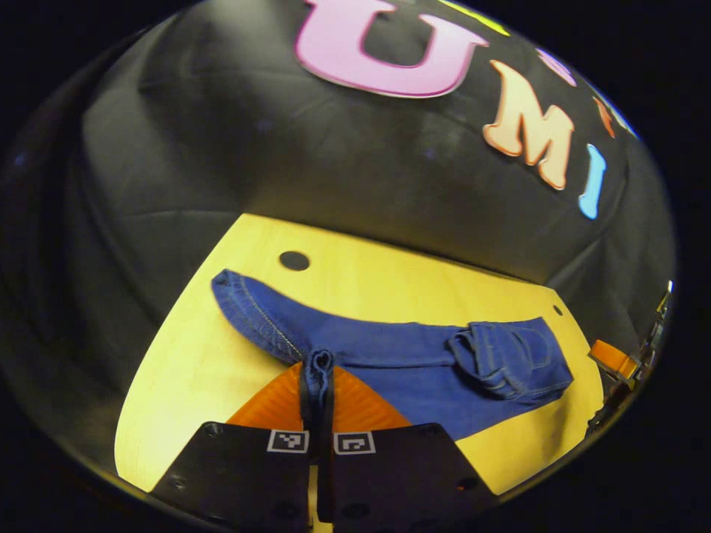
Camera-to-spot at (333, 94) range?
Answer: 28.5 cm
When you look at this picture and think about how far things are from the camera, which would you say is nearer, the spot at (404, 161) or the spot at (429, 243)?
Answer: the spot at (404, 161)
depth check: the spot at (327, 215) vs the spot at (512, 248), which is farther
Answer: the spot at (512, 248)
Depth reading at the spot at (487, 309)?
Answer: 45.8 cm
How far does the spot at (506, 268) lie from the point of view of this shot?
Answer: 61.6 cm
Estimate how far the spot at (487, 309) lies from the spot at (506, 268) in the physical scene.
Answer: 24.9 cm
